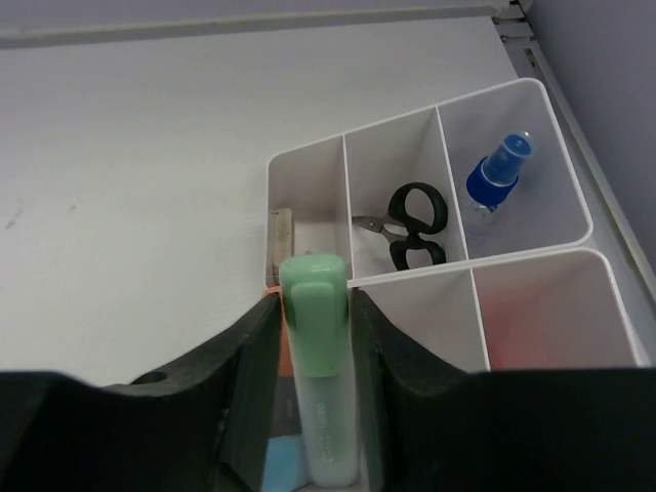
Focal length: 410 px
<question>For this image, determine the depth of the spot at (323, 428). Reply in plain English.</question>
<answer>It's roughly 17.6 cm from the lens.</answer>
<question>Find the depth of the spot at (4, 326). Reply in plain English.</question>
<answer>Close to 27.0 cm.</answer>
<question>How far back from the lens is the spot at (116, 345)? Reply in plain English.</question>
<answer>It's 27.0 cm away.</answer>
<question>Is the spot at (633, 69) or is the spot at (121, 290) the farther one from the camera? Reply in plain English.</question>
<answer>The spot at (633, 69) is the farther one.</answer>
